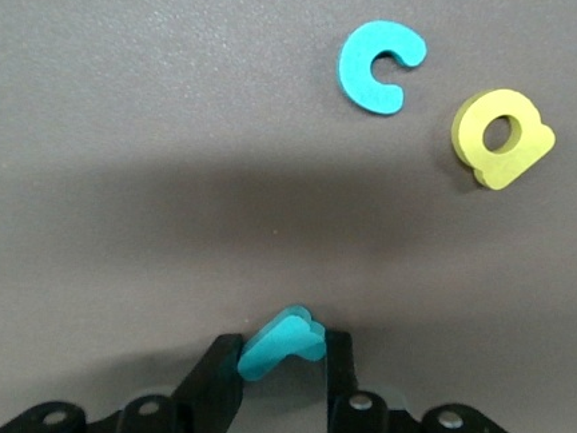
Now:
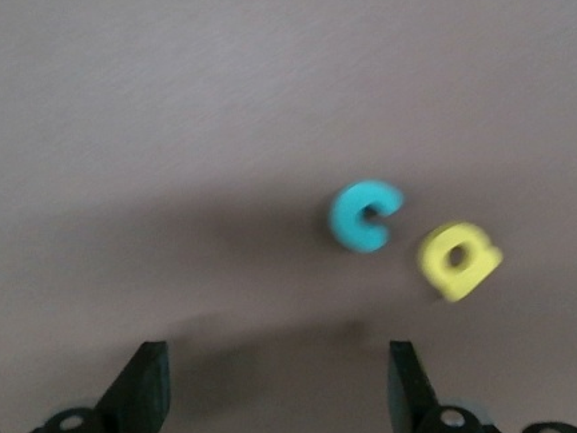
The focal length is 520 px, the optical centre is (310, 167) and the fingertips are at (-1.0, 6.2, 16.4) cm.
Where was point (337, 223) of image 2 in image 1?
[345, 76]
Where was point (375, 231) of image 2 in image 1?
[394, 87]
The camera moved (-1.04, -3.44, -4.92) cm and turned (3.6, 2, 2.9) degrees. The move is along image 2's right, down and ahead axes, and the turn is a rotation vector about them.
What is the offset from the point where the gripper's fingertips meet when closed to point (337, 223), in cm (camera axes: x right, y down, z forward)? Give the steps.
Same point in image 1: (345, 76)
Lens distortion: small
Corrected for the turn = (345, 76) rotated by (-3.6, -2, -2.9) degrees = (323, 108)
Parallax in y = 108 - 223 = -115 px
Pixels from centre = 108 - 167 = -59 px
Depth = (focal length * move down - pixels from centre * move ahead) / parallax = (520 * (-3.44) - (-59) * (-4.92)) / (-115) = (-1788.8 - 290.28) / (-115) = -2079.08 / (-115) = 18.1 cm
Right of the camera = (x - centre x) * depth / focal length = (337 - 310) * 18.1 / 520 = 0.9 cm
Down from the camera = (y - centre y) * depth / focal length = (223 - 167) * 18.1 / 520 = 1.9 cm
From the fingertips = (right, down, depth) - fingertips = (0.9, 1.9, 18.1) - (-1.0, 6.2, 16.4) = (1.9, -4.3, 1.7) cm
Would closing now pinch that exact spot? no
